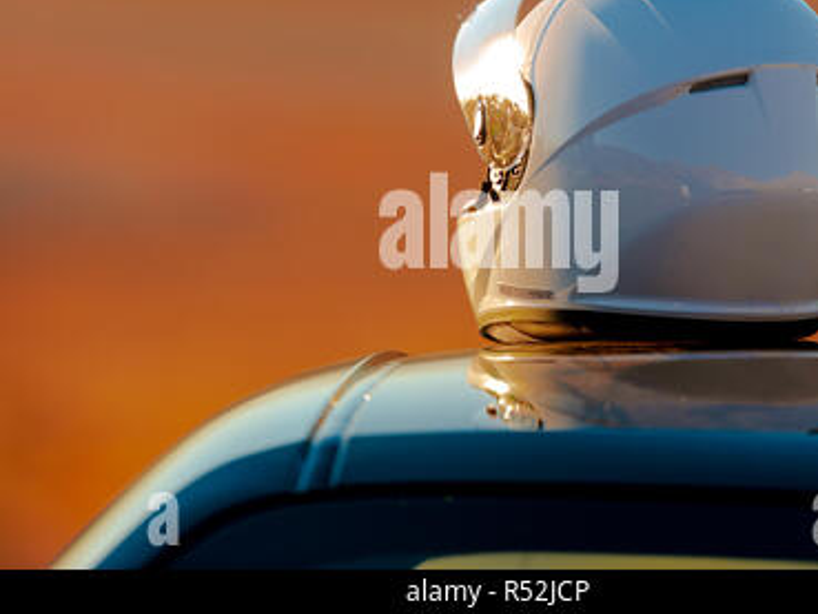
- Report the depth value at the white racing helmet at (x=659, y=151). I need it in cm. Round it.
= 132
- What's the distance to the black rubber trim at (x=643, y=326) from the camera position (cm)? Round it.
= 133
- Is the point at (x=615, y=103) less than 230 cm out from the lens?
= Yes
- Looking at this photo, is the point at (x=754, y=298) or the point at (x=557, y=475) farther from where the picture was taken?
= point at (x=754, y=298)
